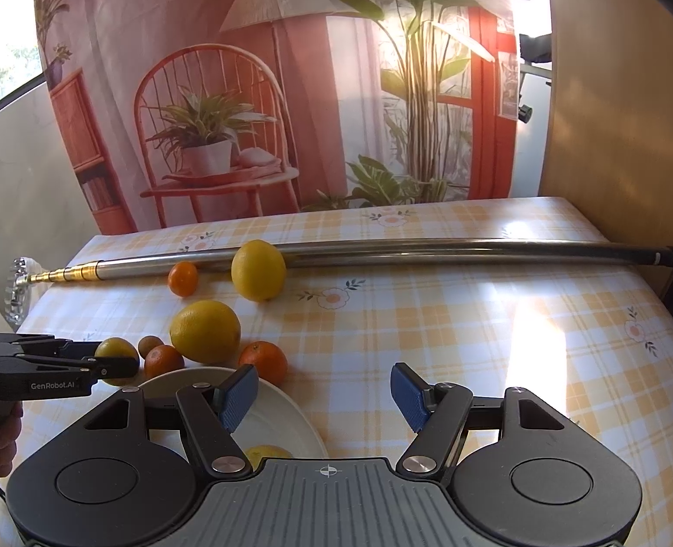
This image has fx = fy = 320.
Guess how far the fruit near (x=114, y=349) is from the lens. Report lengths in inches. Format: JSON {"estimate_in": 9.1}
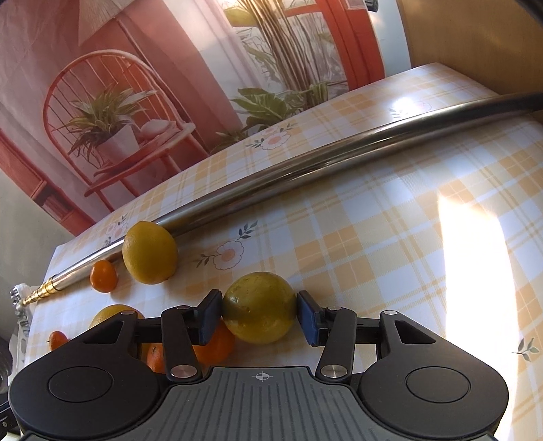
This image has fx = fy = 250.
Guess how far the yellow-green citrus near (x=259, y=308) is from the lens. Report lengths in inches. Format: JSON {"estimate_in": 4.8}
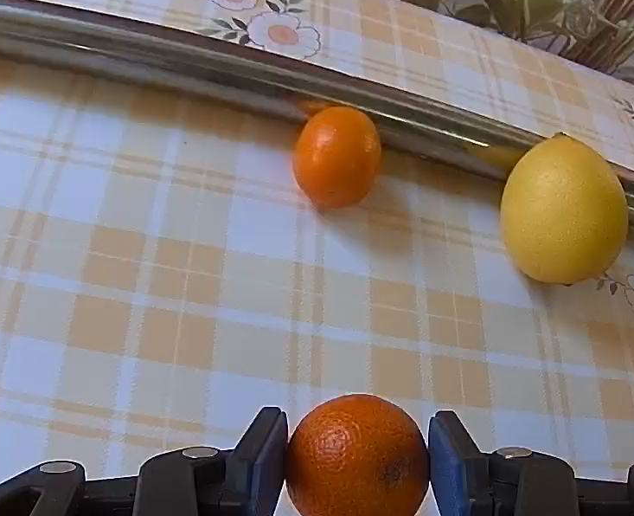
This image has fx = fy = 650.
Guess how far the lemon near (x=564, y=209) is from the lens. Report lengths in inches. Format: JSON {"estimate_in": 9.5}
